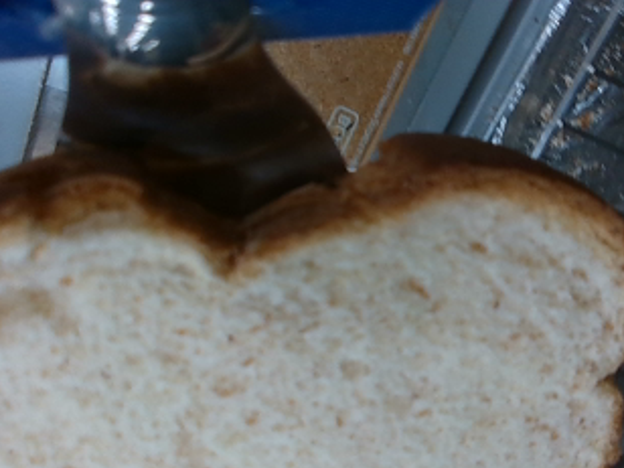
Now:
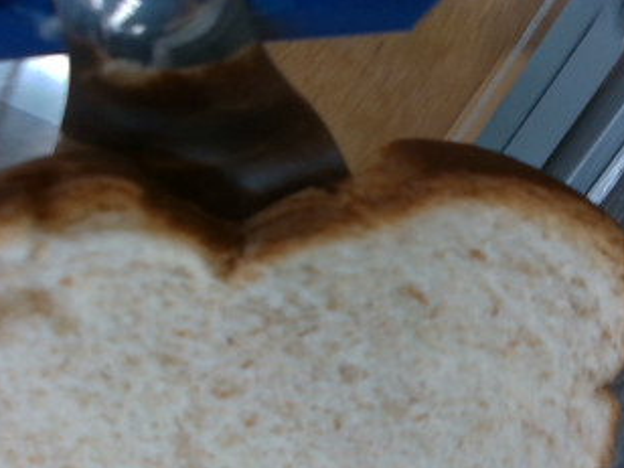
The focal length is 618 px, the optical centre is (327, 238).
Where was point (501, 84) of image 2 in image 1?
out of view
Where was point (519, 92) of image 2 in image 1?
out of view
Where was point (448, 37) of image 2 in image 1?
out of view
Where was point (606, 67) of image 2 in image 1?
out of view
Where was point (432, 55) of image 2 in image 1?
out of view
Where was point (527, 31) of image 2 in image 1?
out of view
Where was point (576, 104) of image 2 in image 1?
out of view
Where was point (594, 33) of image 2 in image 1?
out of view
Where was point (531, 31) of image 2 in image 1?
out of view
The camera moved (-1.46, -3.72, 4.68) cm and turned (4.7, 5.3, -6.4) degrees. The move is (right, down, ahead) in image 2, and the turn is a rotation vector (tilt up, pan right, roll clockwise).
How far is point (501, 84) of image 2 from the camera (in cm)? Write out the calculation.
Match in image 1: out of view, so can't triangulate
Depth ≈ 20.0 cm
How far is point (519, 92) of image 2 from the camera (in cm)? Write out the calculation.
Match in image 1: out of view, so can't triangulate
Depth ≈ 19.9 cm
